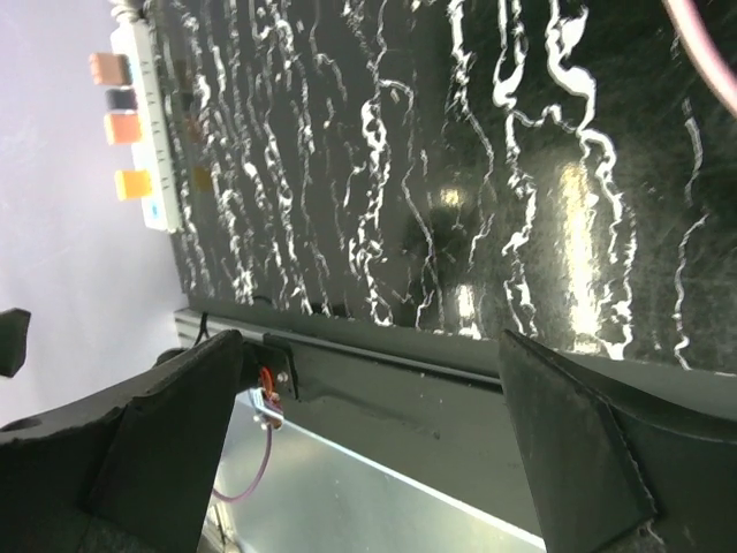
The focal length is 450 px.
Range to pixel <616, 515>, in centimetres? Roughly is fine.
Approximately 8 cm
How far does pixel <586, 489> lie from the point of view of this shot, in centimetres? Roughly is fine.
Approximately 9 cm
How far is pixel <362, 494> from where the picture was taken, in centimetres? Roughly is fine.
Approximately 54 cm
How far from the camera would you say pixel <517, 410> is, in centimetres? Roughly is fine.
Approximately 13 cm
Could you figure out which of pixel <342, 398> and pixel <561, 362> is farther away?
Pixel <342, 398>
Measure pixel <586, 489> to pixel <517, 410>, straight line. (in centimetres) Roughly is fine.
Approximately 4 cm
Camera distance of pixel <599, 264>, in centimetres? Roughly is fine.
Approximately 28 cm
